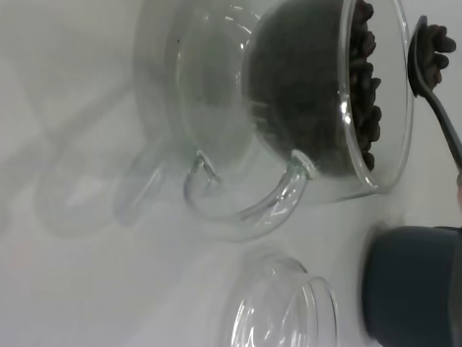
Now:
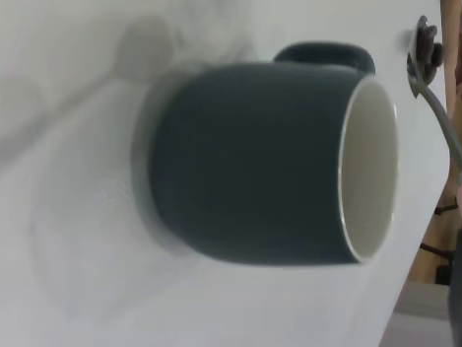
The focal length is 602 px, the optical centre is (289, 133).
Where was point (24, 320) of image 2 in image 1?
[313, 339]
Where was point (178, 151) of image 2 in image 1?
[387, 268]
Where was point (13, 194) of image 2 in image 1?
[321, 265]
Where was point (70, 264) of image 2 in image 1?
[330, 318]
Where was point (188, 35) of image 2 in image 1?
[381, 209]
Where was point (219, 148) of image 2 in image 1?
[416, 268]
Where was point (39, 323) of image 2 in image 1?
[316, 346]
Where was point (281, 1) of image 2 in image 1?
[416, 204]
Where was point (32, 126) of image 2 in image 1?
[331, 232]
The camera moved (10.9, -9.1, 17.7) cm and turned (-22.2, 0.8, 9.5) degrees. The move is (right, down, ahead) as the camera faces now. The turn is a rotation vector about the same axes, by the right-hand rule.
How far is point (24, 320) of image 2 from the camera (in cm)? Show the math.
Match in image 1: (313, 339)
Lens distortion: small
Without the rotation = (313, 339) rotated by (22.2, -0.8, -9.5) degrees = (317, 93)
Parallax in x = 317 − 24 = 293 px
Pixels from centre = 317 − 289 = 28 px
Depth = (focal length × move right − pixels from centre × move ahead) / parallax = (602 × 10.9 − 28 × 17.7) / 293 = (6561.8 − 495.6) / 293 = 6066.2 / 293 = 20.7 cm
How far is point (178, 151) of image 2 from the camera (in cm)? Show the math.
Match in image 1: (387, 268)
Lens distortion: small
Without the rotation = (387, 268) rotated by (22.2, -0.8, -9.5) degrees = (379, 15)
Parallax in x = 379 − 178 = 201 px
Pixels from centre = 379 − 289 = 90 px
Depth = (focal length × move right − pixels from centre × move ahead) / parallax = (602 × 10.9 − 90 × 17.7) / 201 = (6561.8 − 1593) / 201 = 4968.8 / 201 = 24.7 cm
